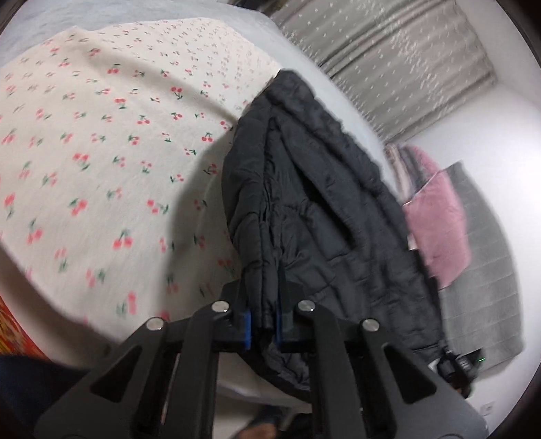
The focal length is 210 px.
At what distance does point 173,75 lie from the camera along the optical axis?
21.4 cm

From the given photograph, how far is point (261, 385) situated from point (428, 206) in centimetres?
104.8

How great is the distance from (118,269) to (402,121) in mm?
2998

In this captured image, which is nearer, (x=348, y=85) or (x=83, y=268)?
(x=83, y=268)

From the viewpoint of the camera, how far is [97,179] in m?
0.118

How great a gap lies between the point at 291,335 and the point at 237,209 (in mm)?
85

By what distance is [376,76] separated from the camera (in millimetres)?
1843

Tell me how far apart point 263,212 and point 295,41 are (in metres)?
2.598

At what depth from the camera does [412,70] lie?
5.304 ft

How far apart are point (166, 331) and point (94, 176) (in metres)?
0.132

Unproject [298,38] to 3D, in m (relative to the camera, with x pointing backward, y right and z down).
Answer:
(-1.724, 0.339, -2.027)

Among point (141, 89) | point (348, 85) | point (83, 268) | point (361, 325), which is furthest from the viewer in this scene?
point (348, 85)

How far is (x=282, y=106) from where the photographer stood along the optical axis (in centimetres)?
28.4

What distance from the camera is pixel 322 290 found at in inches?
8.93

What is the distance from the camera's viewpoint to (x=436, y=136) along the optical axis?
1928 millimetres

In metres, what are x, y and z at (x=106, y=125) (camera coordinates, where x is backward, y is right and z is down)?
(-0.133, -0.146, -0.083)

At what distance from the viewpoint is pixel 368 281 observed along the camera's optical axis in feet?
0.966

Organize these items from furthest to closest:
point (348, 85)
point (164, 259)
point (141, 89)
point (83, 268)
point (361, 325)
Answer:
point (348, 85)
point (141, 89)
point (164, 259)
point (83, 268)
point (361, 325)

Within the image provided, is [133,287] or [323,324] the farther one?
[133,287]

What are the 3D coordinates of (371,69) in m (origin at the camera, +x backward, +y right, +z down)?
(-1.802, 1.190, -1.716)

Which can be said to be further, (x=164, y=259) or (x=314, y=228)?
(x=314, y=228)

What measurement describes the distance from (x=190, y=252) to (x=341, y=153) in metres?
0.291

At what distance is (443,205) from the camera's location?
789 mm
